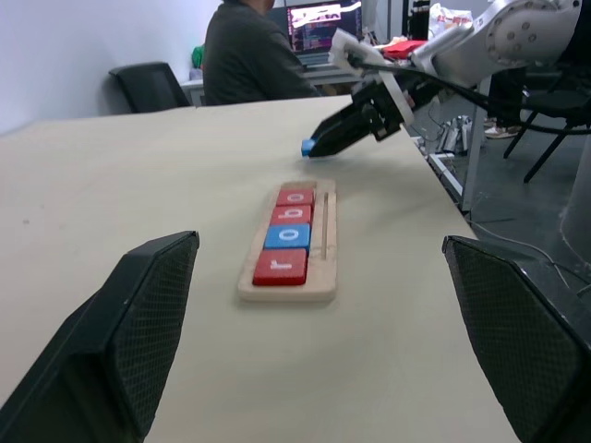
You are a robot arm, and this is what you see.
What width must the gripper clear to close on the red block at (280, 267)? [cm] approximately 2.9 cm
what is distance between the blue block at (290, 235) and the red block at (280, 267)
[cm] approximately 3.5 cm
